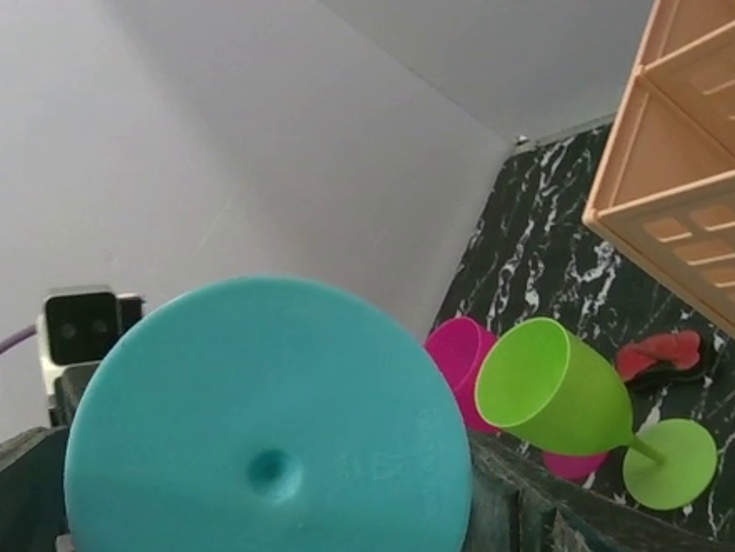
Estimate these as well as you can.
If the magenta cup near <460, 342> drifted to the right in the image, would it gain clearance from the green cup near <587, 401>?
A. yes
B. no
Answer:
B
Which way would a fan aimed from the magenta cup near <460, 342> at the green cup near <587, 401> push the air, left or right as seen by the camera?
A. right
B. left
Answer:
A
